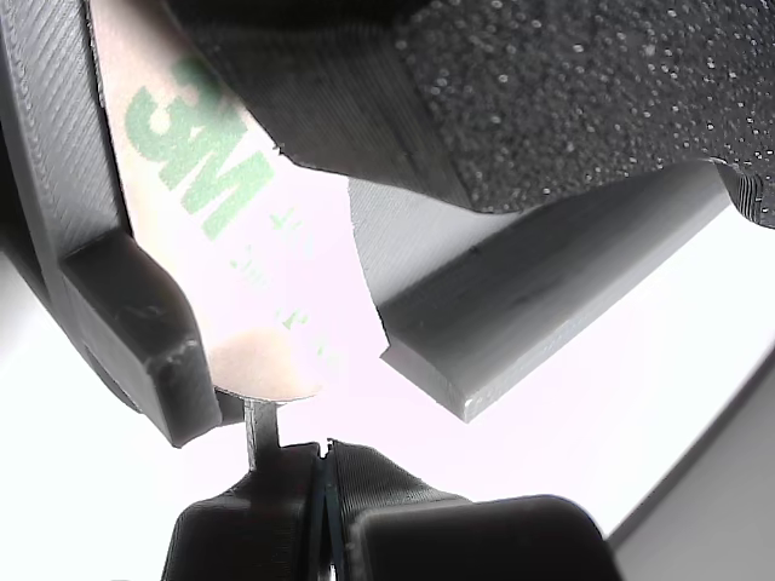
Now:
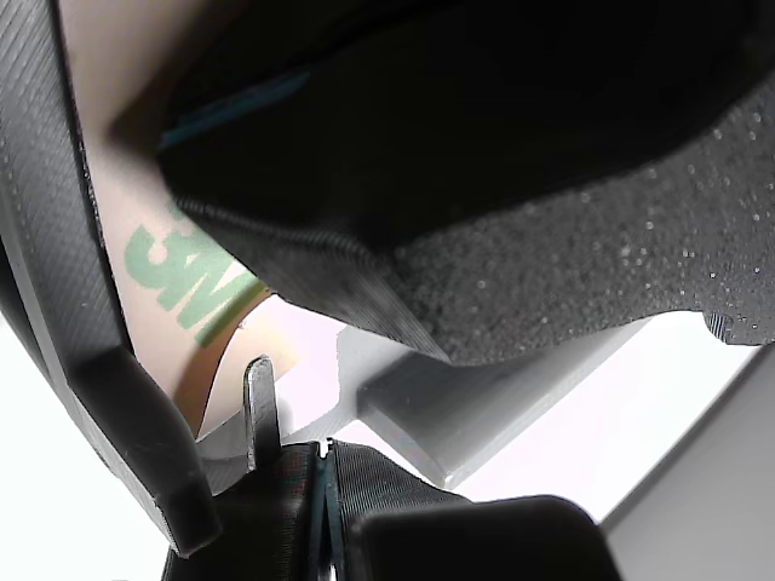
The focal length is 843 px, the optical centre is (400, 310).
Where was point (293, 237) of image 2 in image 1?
[302, 38]
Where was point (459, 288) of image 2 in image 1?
[479, 83]
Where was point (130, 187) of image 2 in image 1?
[133, 41]
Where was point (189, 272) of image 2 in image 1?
[193, 147]
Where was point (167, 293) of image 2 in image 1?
[170, 168]
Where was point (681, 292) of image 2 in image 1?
[709, 126]
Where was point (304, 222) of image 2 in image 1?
[314, 17]
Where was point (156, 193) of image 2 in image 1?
[161, 52]
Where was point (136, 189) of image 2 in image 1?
[139, 45]
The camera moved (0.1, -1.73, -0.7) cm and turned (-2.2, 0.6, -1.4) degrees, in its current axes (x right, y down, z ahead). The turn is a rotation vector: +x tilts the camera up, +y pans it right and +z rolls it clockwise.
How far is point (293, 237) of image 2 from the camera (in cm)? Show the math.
In image 1: (302, 38)
Lens distortion: too large to triangulate
Estimated depth ≈ 6.6 cm
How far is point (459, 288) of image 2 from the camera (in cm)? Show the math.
In image 1: (479, 83)
Lens distortion: too large to triangulate
Estimated depth ≈ 6.7 cm
